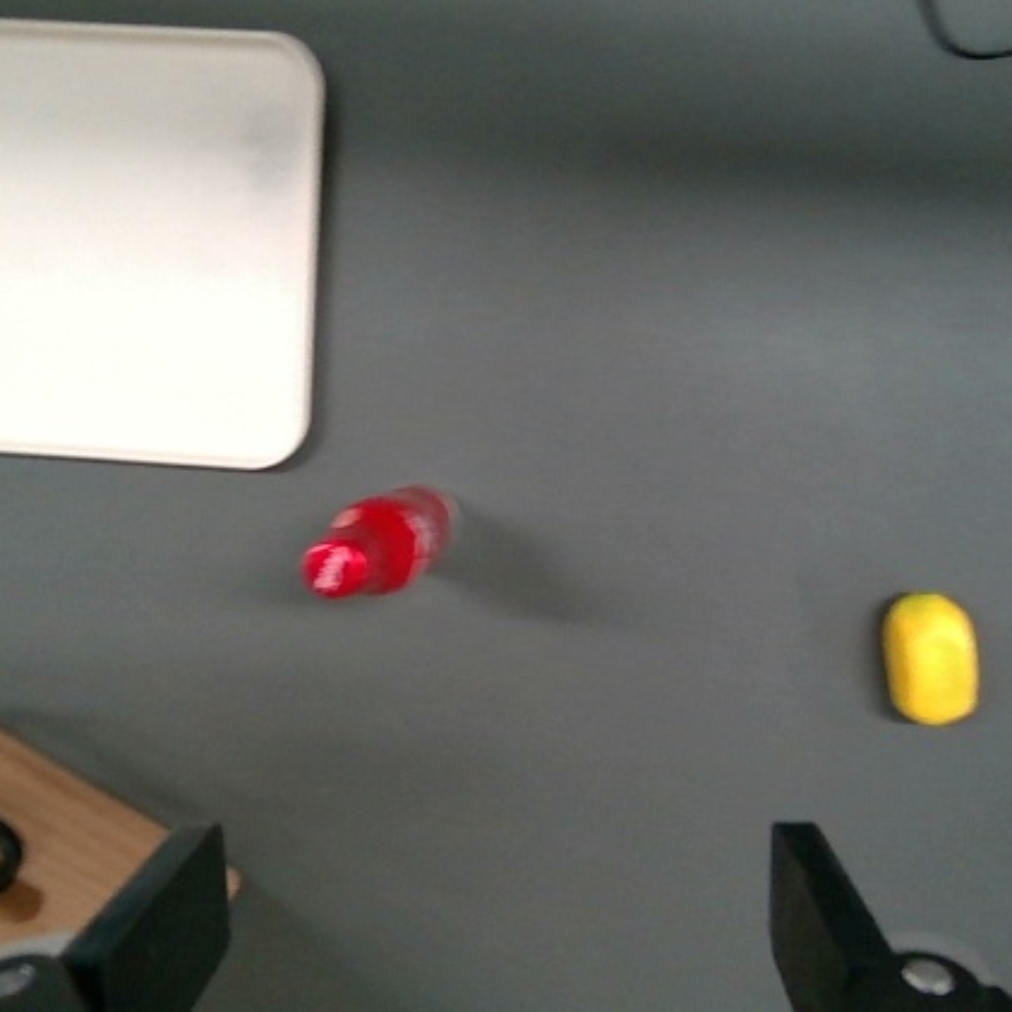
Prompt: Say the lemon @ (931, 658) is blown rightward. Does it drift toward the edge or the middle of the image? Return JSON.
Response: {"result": "the edge"}

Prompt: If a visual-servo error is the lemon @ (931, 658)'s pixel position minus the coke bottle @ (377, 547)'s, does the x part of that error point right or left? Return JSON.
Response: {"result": "right"}

